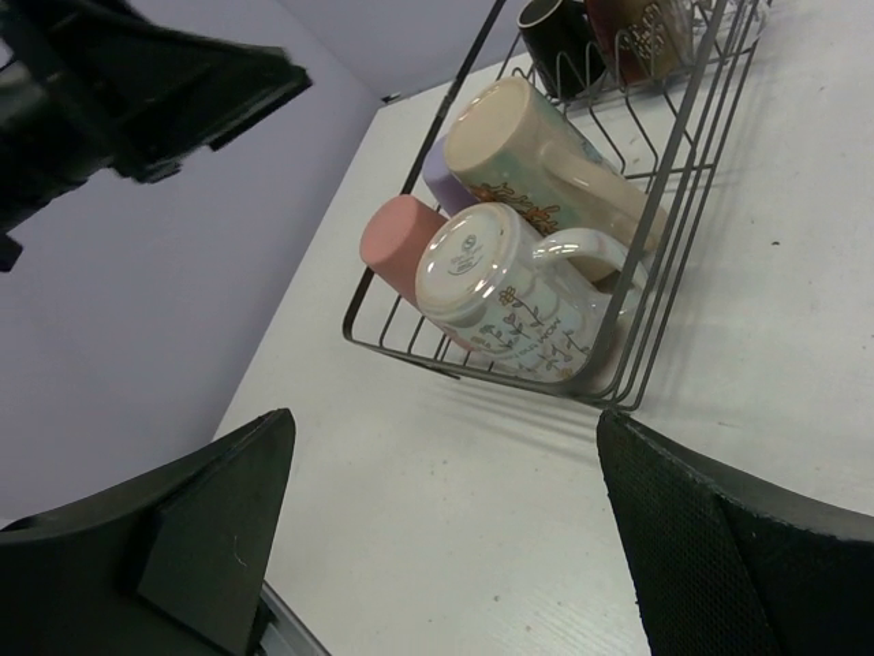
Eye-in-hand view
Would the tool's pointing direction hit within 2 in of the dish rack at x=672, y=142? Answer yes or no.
No.
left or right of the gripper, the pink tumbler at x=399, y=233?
Left.
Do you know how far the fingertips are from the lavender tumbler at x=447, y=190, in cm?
30.6 cm.
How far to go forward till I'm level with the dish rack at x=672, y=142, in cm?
20.1 cm.
